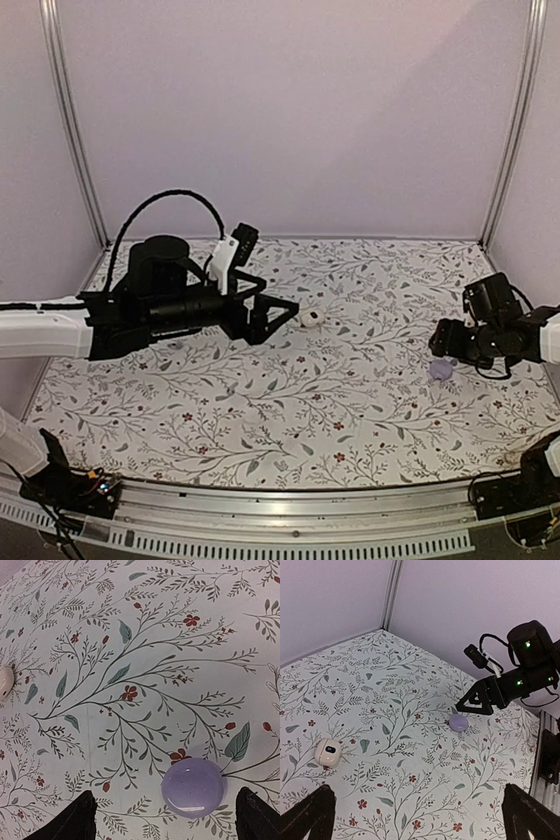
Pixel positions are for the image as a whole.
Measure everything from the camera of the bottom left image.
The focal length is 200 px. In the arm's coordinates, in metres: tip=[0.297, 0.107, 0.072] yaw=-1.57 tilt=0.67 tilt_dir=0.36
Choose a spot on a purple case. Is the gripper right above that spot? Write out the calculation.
Purple case: pixel (192, 787)
Spot straight below the gripper: (183, 778)
Offset right in the image ≈ 0.007 m
Offset up in the image ≈ -0.006 m
Image right, in the arm's axes = (cos(yaw), sin(yaw)) = (cos(-1.57), sin(-1.57)) = (0.001, -1.000)
Image up, in the arm's axes = (-sin(yaw), cos(yaw)) = (1.000, 0.001)
Move = offset right × image right + offset up × image up = 0.007 × (0.001, -1.000) + (-0.006) × (1.000, 0.001) = (-0.006, -0.007) m
Goal = tip + move = (0.297, 0.107) + (-0.006, -0.007) = (0.291, 0.100) m
Distance to move = √((-0.006)² + (-0.007)²) = 0.009 m
Lined up (within 0.02 m)? 0.009 < 0.02, so yes
